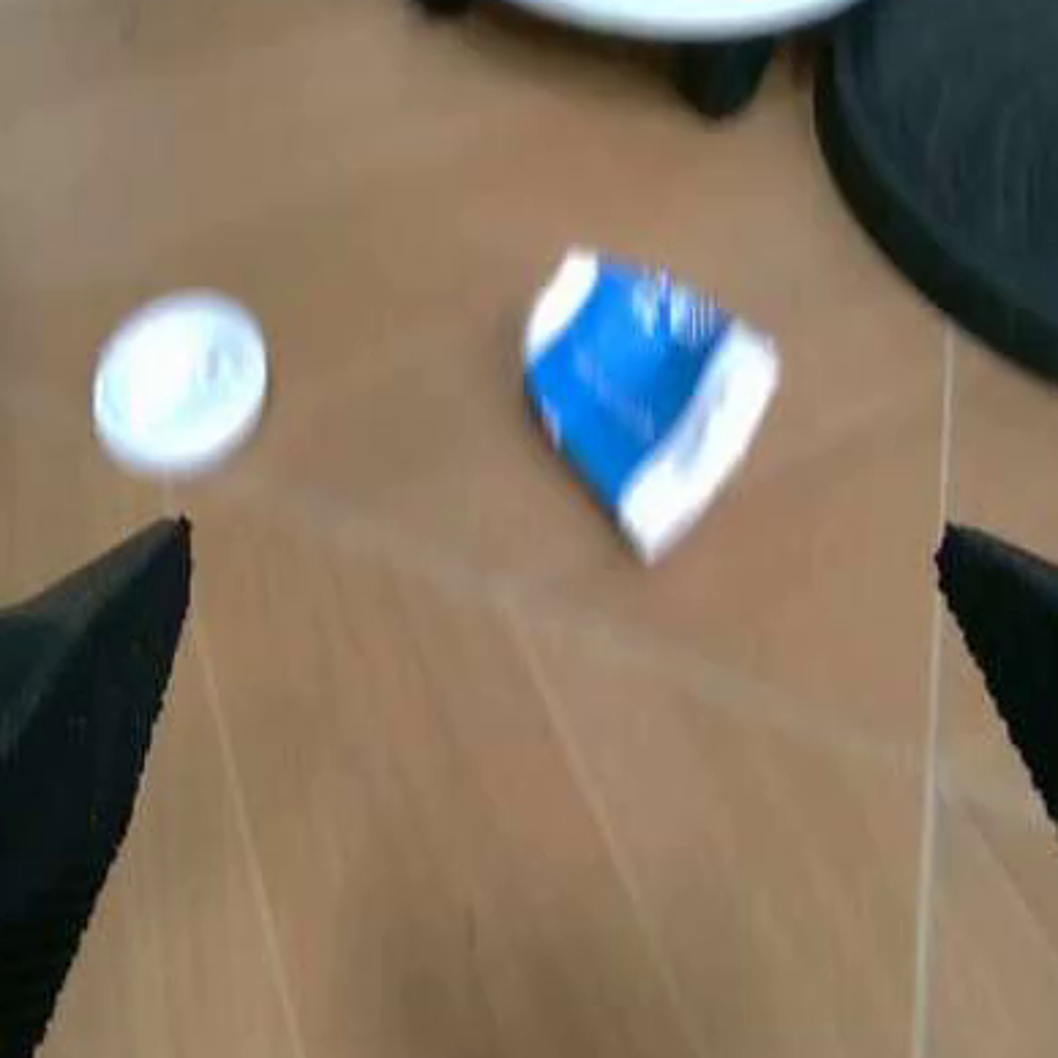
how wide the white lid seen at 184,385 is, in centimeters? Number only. 9.5
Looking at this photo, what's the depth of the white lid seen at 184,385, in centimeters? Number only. 48.2
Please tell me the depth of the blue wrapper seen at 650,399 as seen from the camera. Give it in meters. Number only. 0.450
